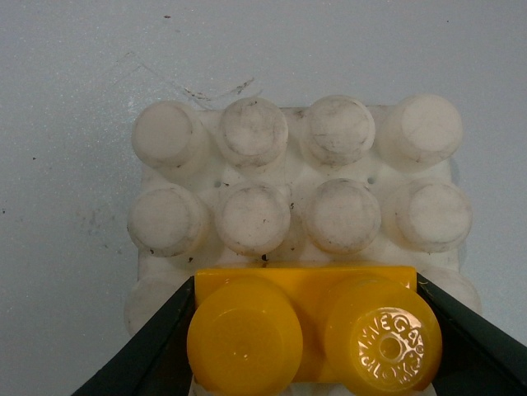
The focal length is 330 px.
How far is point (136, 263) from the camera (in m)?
0.149
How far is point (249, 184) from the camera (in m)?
0.105
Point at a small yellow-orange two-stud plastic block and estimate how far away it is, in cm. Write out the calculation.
Position in the image: (354, 326)
Opposite edges: (188, 331), (439, 330)
Size in the image = sqrt((439 - 188)**2 + (331 - 330)**2) = 251 px
Actual size ~ 5.6 cm
Distance from the camera = focal length * actual size / size in the image = 330 * 5.6 / 251 = 7.4 cm
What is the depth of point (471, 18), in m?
0.158
